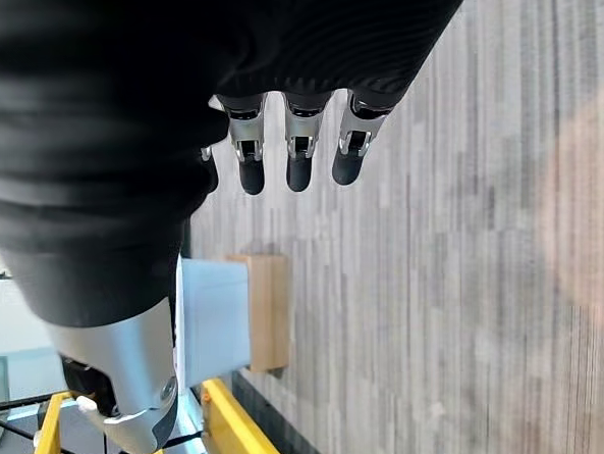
Operator: If I'm looking through this camera, how far away is the spot at (265,352), in cm? Reply in plain English.
Robot: Approximately 103.4 centimetres.
Operator: Judging from the image, how far is the spot at (122,143) from the spot at (265,352), in cm? Reply in plain English.
Robot: 107.7 centimetres or so.
Operator: Figure out whether the spot at (528,312) or the spot at (48,281) is nearer the camera. Reply in plain English.
Robot: The spot at (48,281), by the look of it.
